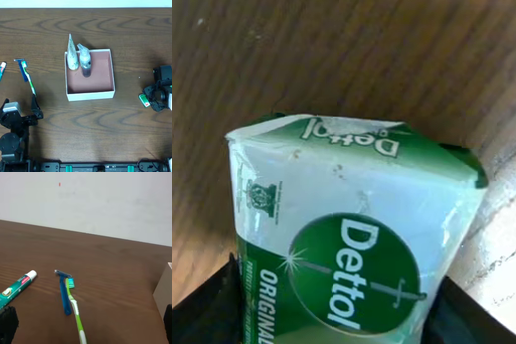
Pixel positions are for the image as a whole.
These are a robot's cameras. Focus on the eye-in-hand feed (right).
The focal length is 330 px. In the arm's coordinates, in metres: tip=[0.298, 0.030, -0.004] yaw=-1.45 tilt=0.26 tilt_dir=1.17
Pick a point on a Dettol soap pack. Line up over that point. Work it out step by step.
Dettol soap pack: at (343, 260)
Where the gripper would land: (329, 287)
Gap right in the picture: about 0.008 m
Gap up in the picture: about 0.022 m
Picture right, in the arm's axes = (cos(yaw), sin(yaw)) = (cos(-1.45), sin(-1.45)) = (0.121, -0.993)
Picture up, in the arm's axes = (-sin(yaw), cos(yaw)) = (0.993, 0.121)
Move = gap right * picture right + gap up * picture up = 0.008 * (0.121, -0.993) + 0.022 * (0.993, 0.121) = (0.023, -0.005) m
New position = tip + move = (0.298, 0.030) + (0.023, -0.005) = (0.321, 0.025) m
Distance to move = sqrt(0.023^2 + (-0.005)^2) = 0.024 m
Lined up to begin with (within 0.02 m)? 0.024 >= 0.02, so no
